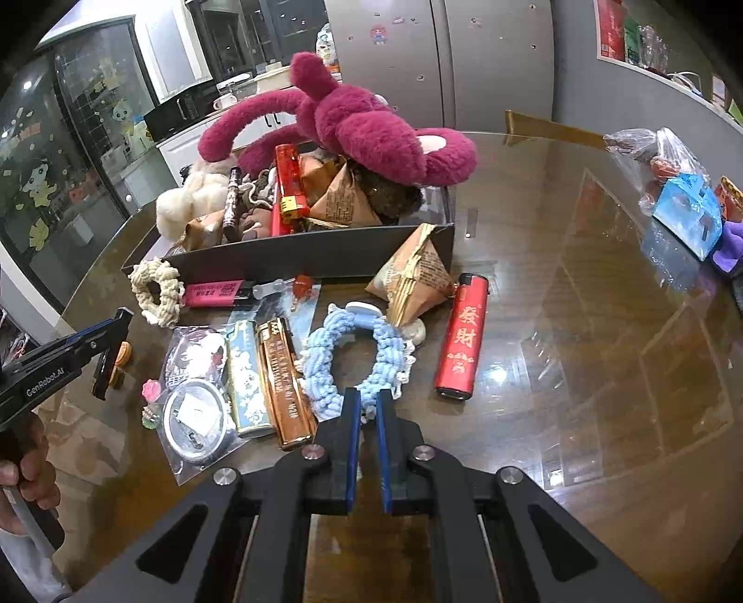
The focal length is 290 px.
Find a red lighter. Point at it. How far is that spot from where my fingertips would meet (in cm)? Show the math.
Where the fingertips would meet: pixel (368, 398), depth: about 12.9 cm
Red lighter: pixel (462, 339), depth: about 14.4 cm
Forward = object depth - fingertip depth = 14.4 - 12.9 = 1.5 cm
Right of the fingertips: about 5.0 cm
Down from the fingertips: about -2.6 cm
Total distance = sqrt(forward^2 + right^2 + down^2) = sqrt(1.5^2 + 5.0^2 + (-2.6)^2) = 5.8 cm
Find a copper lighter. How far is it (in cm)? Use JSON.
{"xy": [283, 385], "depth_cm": 14.4}
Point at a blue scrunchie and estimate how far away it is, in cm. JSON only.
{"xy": [355, 357], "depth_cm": 16.4}
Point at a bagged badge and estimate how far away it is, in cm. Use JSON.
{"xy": [195, 399], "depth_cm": 14.8}
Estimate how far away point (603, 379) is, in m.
0.12
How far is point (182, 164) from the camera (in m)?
1.43
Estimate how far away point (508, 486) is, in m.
0.06
